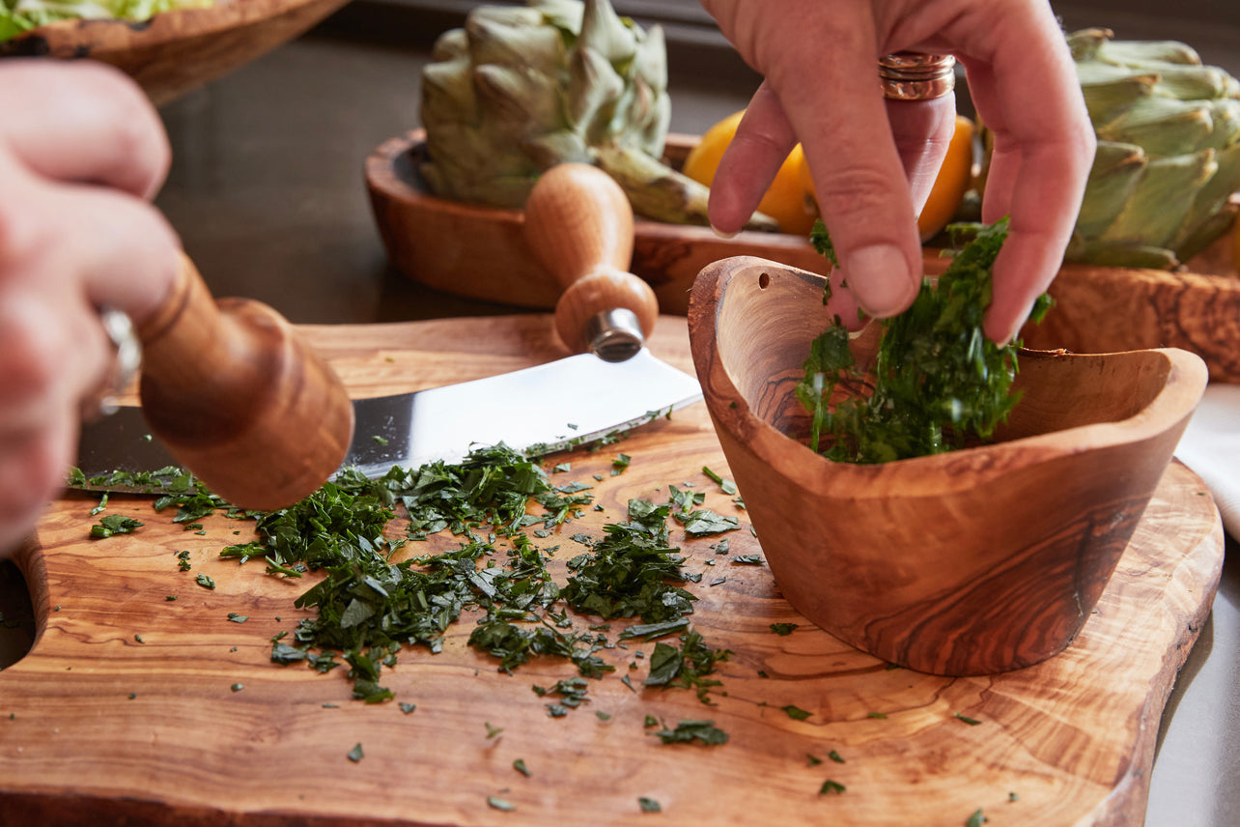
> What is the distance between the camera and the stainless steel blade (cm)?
50.2 centimeters
